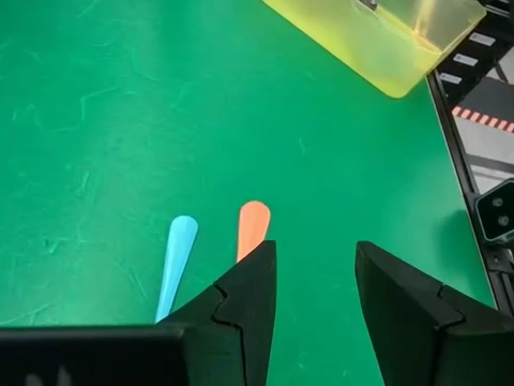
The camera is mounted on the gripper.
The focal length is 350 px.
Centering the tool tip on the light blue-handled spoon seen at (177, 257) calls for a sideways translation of three inches left.
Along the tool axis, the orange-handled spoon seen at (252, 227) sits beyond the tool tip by five inches.
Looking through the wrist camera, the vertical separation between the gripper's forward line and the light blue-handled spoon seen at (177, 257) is two inches down.
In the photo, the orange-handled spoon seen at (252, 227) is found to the left of the gripper.
